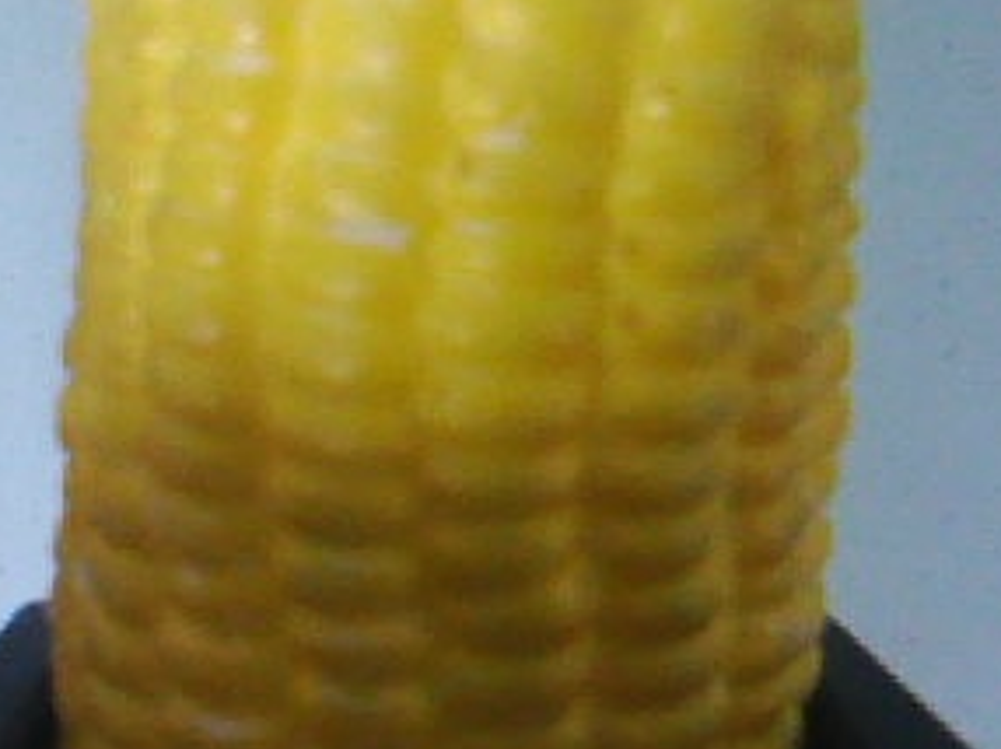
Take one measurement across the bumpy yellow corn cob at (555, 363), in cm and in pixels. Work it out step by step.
True size ≈ 4.3 cm
Opposite edges: (71, 339), (840, 378)
Size in pixels = √((840 − 71)² + (378 − 339)²) = 770 px
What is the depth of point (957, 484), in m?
0.148
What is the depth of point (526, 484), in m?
0.087
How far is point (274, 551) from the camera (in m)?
0.088
